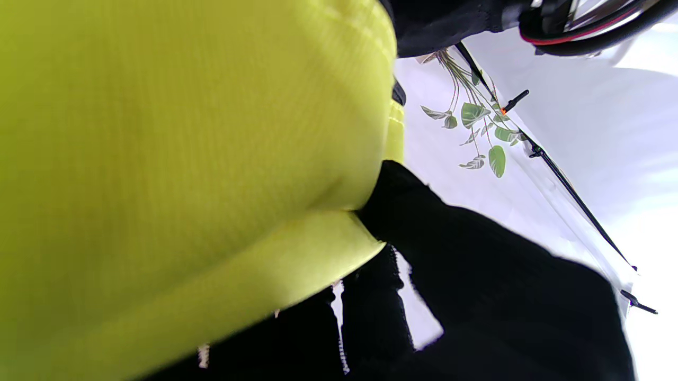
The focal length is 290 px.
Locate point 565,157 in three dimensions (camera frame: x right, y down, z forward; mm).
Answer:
(765, -103, 917)

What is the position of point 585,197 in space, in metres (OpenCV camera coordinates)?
(0.843, 0.024, 0.933)

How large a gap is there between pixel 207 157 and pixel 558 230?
1.067 metres

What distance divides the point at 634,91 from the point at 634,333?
2.473ft

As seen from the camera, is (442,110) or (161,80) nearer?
(161,80)

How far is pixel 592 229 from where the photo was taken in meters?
0.910

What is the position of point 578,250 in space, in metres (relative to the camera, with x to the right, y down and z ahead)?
(0.743, 0.180, 0.844)

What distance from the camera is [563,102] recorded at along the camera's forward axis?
852mm

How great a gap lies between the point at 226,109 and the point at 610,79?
1.083 metres

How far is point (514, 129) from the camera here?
3.099 ft

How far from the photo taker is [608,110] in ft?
2.596

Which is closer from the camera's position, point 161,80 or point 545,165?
point 161,80

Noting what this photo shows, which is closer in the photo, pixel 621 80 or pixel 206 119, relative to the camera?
pixel 206 119

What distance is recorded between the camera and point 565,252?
82.3cm

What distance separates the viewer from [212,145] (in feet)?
0.201

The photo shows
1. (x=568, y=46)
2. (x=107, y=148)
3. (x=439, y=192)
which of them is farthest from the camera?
(x=439, y=192)

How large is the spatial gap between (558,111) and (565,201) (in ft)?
0.931

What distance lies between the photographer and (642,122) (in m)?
0.758

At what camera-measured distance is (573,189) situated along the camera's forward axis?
94.3 cm

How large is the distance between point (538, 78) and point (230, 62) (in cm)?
108.4

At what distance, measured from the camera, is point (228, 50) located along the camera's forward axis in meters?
0.061

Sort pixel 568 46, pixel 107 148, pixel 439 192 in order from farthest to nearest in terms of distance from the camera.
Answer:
pixel 439 192
pixel 568 46
pixel 107 148

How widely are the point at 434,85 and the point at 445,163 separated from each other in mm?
269
